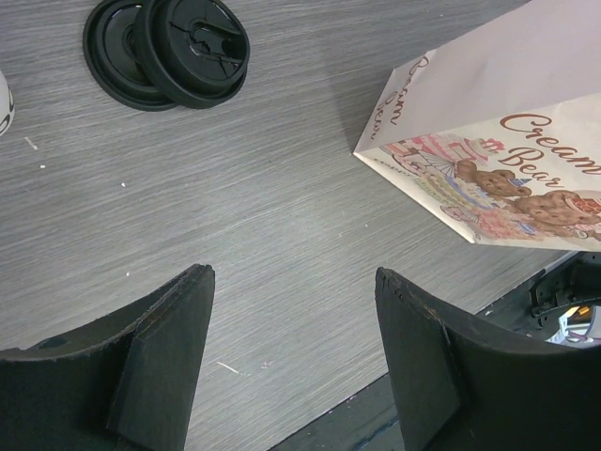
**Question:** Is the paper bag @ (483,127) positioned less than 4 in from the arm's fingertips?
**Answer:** nope

